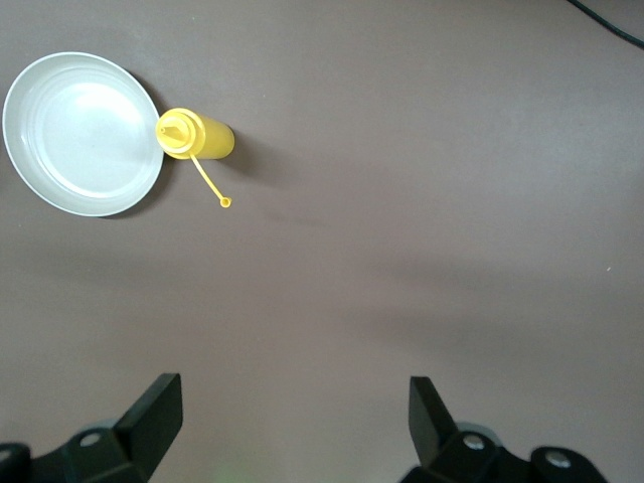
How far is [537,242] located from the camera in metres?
0.541

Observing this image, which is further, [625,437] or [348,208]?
[625,437]

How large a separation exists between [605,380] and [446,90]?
499mm

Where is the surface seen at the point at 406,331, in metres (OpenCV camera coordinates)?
(0.119, 0.129, 0.570)

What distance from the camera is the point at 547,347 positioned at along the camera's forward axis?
577mm

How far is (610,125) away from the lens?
50.6cm

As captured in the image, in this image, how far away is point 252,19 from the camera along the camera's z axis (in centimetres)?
47.7

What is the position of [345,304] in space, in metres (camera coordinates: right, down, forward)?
(0.030, 0.088, 0.561)

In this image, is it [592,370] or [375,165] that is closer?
[375,165]

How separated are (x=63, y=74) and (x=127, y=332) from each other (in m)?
0.354

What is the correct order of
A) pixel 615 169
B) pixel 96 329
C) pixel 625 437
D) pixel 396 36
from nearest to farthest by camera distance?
pixel 396 36, pixel 615 169, pixel 96 329, pixel 625 437

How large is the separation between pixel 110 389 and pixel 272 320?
27.7cm

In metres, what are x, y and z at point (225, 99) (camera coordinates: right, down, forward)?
(-0.127, -0.185, 0.498)

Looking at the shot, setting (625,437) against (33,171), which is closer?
(33,171)

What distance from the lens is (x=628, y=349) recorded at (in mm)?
578

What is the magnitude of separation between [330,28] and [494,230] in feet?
1.123

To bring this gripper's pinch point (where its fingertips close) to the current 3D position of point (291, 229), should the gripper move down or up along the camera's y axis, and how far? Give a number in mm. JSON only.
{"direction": "up", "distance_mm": 78}

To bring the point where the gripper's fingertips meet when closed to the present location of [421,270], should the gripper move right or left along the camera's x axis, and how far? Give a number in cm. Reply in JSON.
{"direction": "right", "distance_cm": 14.7}

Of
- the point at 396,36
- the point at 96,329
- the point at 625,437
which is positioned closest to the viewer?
the point at 396,36

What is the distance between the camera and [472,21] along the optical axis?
479mm

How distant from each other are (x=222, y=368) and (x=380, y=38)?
50.6 centimetres

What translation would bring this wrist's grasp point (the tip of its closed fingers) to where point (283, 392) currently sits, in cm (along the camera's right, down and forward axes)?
(-5.2, 16.9, 42.9)

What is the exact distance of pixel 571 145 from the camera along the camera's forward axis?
0.512 meters

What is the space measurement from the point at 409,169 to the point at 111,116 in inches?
15.43

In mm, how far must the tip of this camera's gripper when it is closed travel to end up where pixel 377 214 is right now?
389

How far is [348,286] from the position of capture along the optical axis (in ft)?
1.819

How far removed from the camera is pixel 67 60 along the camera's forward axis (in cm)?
46.9
